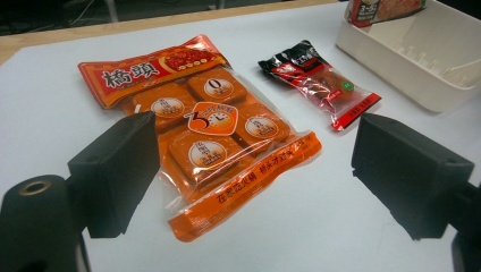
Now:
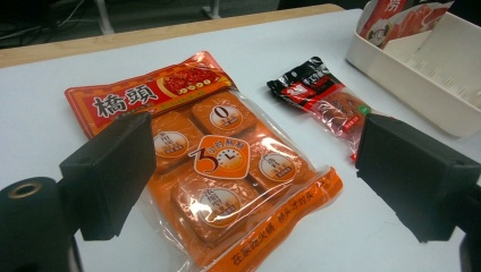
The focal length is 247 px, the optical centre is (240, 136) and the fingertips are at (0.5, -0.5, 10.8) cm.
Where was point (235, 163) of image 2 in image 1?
[224, 124]
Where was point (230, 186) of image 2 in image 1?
[219, 140]
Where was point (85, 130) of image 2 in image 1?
[95, 97]
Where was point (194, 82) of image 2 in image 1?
[192, 60]
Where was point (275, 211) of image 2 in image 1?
[256, 163]
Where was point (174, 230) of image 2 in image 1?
[168, 173]
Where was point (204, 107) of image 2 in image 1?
[200, 79]
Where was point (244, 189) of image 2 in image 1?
[230, 143]
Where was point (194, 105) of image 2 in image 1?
[191, 78]
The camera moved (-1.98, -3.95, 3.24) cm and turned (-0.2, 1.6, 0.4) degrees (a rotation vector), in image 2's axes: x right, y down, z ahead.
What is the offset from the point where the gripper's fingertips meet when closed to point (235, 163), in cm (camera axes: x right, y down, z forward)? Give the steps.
Same point in image 1: (224, 124)
Lens distortion: small
Without the rotation = (224, 124) rotated by (0.2, -1.6, -0.4) degrees = (217, 123)
Disparity in y = 123 - 163 = -40 px
Pixels from centre = 123 - 136 = -13 px
Depth = (focal length * move down - pixels from centre * move ahead) / disparity = (247 * (-3.95) - (-13) * 3.24) / (-40) = (-975.65 - (-42.12)) / (-40) = -933.53 / (-40) = 23.3 cm
Right of the camera = (x - centre x) * depth / focal length = (235 - 240) * 23.3 / 247 = -0.5 cm
Down from the camera = (y - centre y) * depth / focal length = (163 - 136) * 23.3 / 247 = 2.5 cm
From the fingertips = (right, down, depth) - fingertips = (-0.5, 2.5, 23.3) - (0.5, -0.5, 10.8) = (-1.0, 3.0, 12.5) cm
Between the fingers? no
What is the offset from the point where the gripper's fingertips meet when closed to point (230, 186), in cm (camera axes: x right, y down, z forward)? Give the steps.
Same point in image 1: (219, 140)
Lens distortion: small
Without the rotation = (219, 140) rotated by (0.2, -1.6, -0.4) degrees = (212, 139)
Disparity in y = 139 - 186 = -47 px
Pixels from centre = 139 - 136 = 3 px
Depth = (focal length * move down - pixels from centre * move ahead) / disparity = (247 * (-3.95) - 3 * 3.24) / (-47) = (-975.65 - 9.72) / (-47) = -985.37 / (-47) = 21.0 cm
Right of the camera = (x - centre x) * depth / focal length = (230 - 240) * 21.0 / 247 = -0.9 cm
Down from the camera = (y - centre y) * depth / focal length = (186 - 136) * 21.0 / 247 = 4.3 cm
From the fingertips = (right, down, depth) - fingertips = (-0.9, 4.3, 21.0) - (0.5, -0.5, 10.8) = (-1.4, 4.8, 10.2) cm
Between the fingers? no
